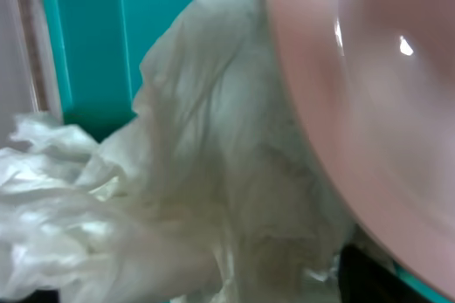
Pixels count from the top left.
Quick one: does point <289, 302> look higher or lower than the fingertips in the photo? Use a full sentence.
In the photo, point <289, 302> appears lower than the fingertips.
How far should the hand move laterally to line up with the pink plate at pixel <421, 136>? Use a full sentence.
To be in line with the pink plate at pixel <421, 136>, the fingertips should slide 0.045 m to the right.
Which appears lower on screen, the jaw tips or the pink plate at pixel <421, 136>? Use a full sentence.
In the photo, the jaw tips appear lower than the pink plate at pixel <421, 136>.
